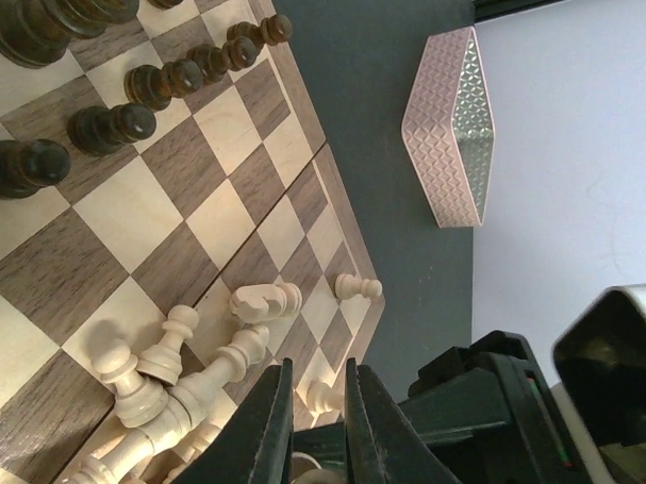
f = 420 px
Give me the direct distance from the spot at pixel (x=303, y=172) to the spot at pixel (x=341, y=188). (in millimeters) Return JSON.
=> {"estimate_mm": 42}
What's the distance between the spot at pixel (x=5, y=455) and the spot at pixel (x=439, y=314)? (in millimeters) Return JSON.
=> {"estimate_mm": 483}
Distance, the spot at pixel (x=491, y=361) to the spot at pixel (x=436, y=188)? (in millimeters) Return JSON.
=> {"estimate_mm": 341}
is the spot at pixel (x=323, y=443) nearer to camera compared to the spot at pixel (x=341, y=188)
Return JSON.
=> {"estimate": true}
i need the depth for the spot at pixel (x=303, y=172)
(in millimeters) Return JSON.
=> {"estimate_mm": 231}
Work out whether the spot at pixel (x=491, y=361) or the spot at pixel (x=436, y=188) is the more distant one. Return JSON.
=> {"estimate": "spot at pixel (x=436, y=188)"}
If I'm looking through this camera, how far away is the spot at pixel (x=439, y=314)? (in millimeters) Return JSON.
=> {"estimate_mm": 533}
